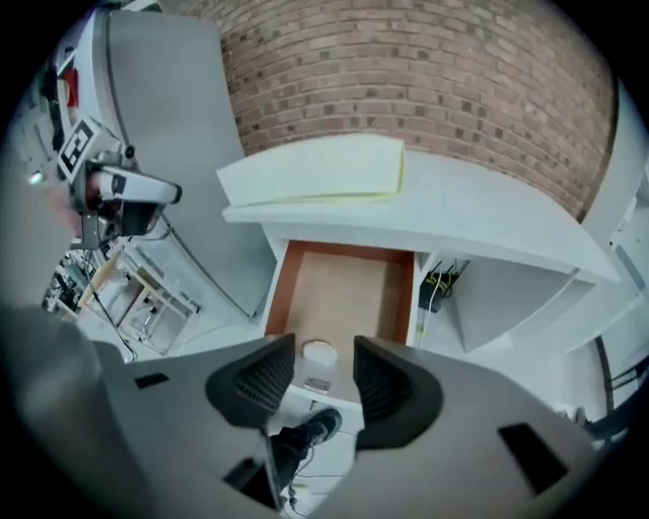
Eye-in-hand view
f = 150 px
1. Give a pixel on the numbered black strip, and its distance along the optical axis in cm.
Not in view
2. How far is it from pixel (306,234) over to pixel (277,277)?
11.9 cm
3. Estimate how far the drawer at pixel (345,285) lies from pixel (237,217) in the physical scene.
28.7 cm
